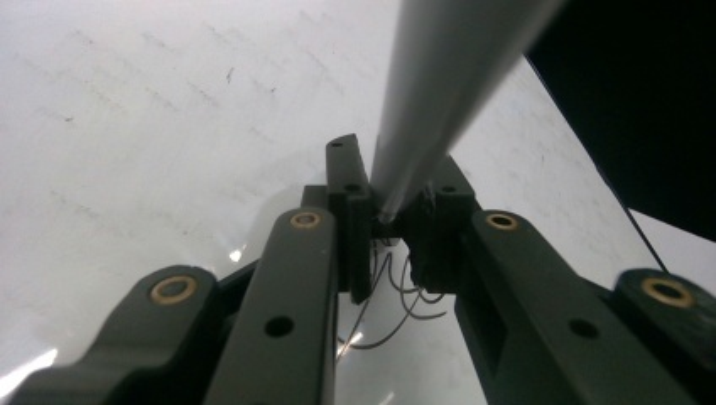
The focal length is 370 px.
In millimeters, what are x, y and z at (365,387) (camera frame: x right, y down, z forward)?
(2, 53, 104)

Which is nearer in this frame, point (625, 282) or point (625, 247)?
point (625, 282)

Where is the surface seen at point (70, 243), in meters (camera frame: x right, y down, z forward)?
(-0.066, 0.009, 0.083)

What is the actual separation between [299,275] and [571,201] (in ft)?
0.571

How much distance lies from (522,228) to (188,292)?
0.065m

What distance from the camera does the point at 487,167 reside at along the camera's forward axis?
164 millimetres

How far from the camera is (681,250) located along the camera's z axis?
1.128 feet

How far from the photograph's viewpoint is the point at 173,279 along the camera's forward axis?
2.51 inches

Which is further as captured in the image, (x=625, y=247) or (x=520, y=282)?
(x=625, y=247)

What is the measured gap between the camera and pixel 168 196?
96 mm

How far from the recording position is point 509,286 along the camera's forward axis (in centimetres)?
6.2

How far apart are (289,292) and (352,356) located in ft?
0.184

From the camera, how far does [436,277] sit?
0.090 metres

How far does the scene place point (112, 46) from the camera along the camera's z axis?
102 millimetres

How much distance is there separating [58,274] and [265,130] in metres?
0.065

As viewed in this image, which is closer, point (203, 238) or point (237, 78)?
point (203, 238)

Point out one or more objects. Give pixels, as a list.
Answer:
- grey marker [439, 93]

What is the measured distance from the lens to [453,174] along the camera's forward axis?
0.092 m
